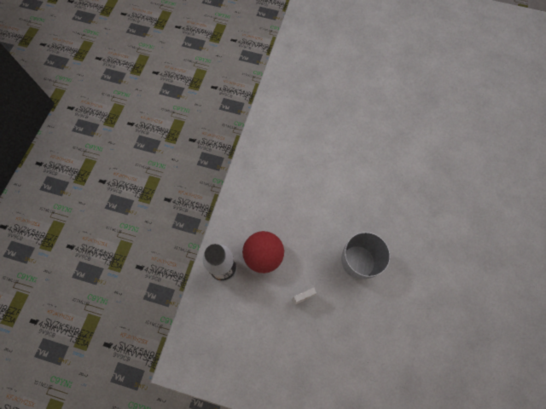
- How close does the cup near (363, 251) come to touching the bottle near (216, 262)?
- 18 cm.
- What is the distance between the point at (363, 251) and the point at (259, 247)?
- 20 cm.
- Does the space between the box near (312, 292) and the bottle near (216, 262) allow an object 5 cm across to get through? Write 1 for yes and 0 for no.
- 1
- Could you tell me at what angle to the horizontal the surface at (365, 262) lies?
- 0°.
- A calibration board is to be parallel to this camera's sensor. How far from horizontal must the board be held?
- 20°.
